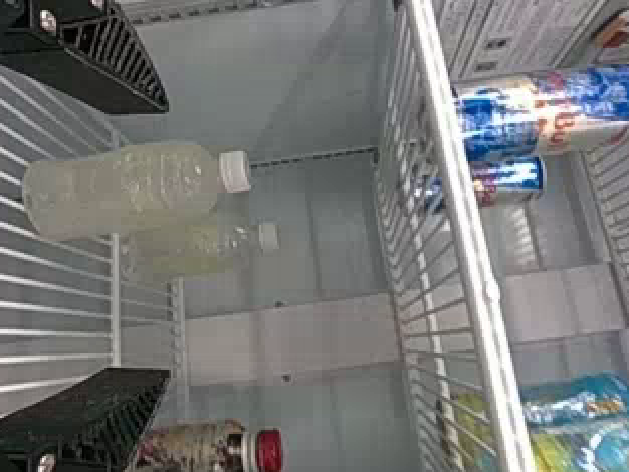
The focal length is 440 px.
<question>How long is it, the bottle at <135, 187>? In millimeters, please. Roughly is fine.</question>
<answer>156</answer>
<question>What's the actual width across the bottle at <135, 187>? In millimeters, please. Roughly is fine.</question>
<answer>56</answer>
